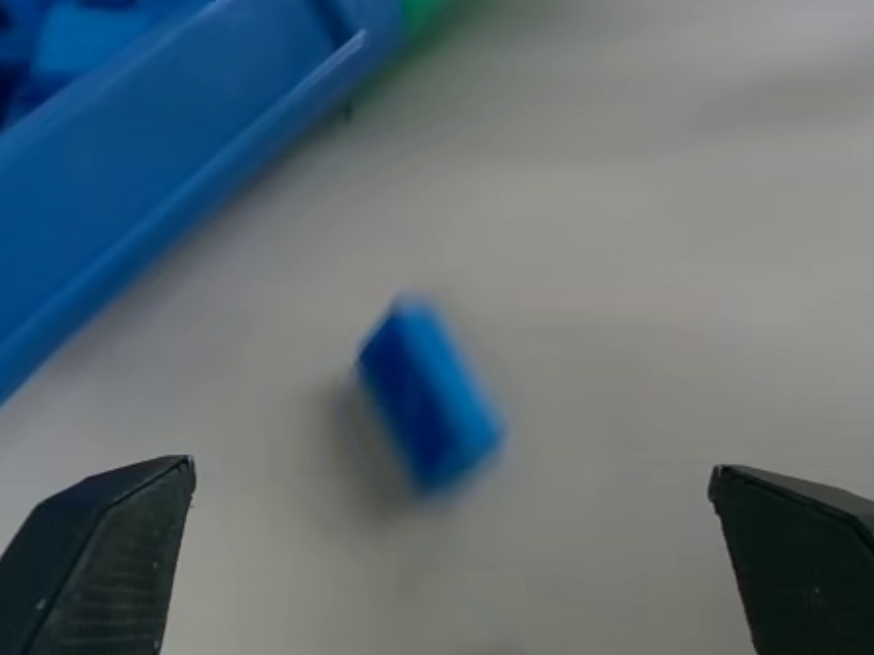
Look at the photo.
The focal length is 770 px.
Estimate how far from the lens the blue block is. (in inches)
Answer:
5.5 in.
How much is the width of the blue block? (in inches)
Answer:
0.8 in.
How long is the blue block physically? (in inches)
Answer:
1.3 in.
